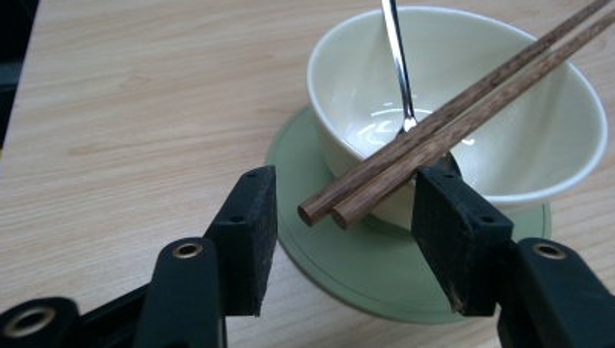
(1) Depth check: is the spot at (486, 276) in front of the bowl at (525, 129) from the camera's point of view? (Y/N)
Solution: Y
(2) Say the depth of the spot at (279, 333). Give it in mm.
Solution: Roughly 145 mm
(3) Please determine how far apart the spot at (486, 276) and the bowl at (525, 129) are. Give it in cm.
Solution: Roughly 12.5 cm
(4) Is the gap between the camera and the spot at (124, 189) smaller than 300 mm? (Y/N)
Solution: Y
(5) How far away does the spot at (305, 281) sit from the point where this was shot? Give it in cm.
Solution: Roughly 15.9 cm
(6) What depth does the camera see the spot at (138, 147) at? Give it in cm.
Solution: Roughly 20.6 cm
